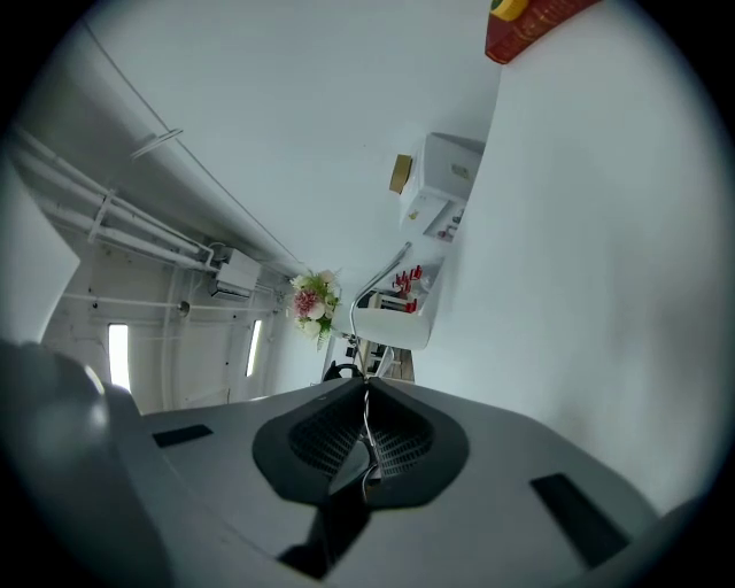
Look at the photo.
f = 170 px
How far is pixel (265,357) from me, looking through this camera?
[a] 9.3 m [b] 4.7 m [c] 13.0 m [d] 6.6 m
[b]
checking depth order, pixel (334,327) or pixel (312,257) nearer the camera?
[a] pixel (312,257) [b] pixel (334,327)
[b]
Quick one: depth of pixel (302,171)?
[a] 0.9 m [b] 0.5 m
[a]
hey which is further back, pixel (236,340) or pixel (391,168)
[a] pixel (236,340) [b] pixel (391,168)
[a]
